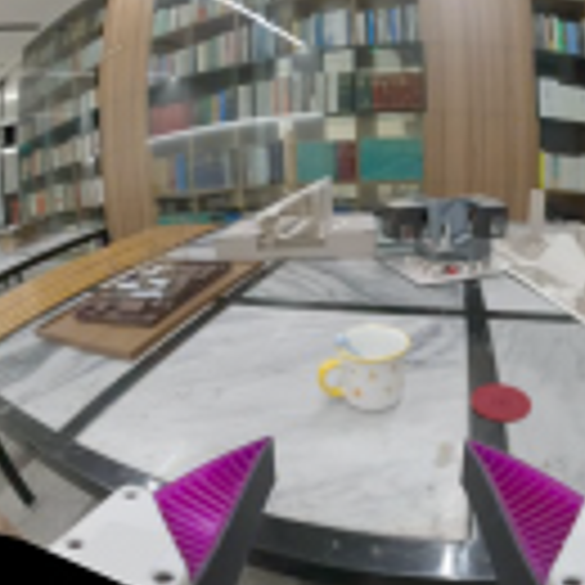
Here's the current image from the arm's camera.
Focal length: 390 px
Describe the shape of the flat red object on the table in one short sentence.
It is a flat, round disc.
ok so the dark tray at (x=146, y=299) and the marble-topped table at (x=272, y=425), which one is further away from the camera in this shot
the dark tray
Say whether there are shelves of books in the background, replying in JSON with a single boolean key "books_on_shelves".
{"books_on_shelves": true}
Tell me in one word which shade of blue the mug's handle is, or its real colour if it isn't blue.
Yellow
